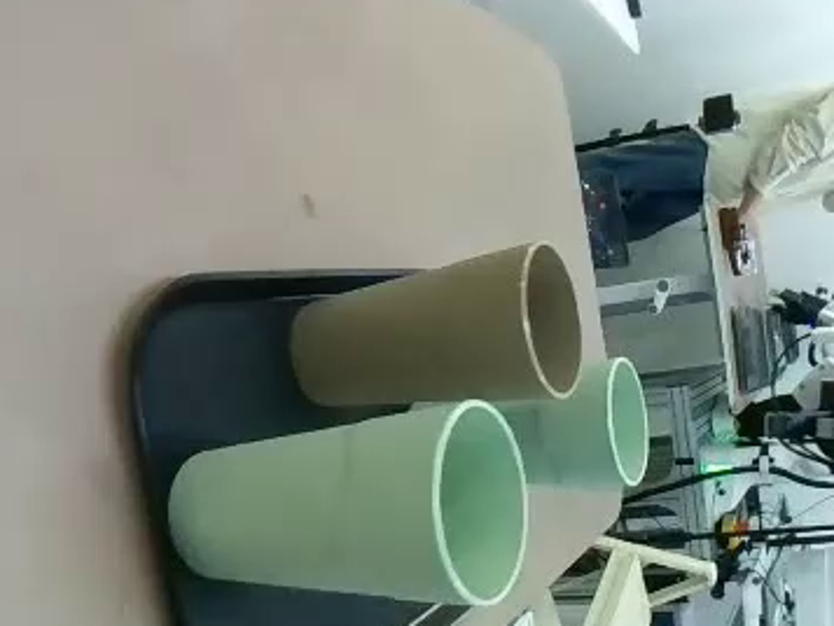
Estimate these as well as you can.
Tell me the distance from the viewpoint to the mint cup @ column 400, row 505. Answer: 309 mm
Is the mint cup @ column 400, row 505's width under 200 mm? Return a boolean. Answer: true
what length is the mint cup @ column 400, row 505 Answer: 166 mm
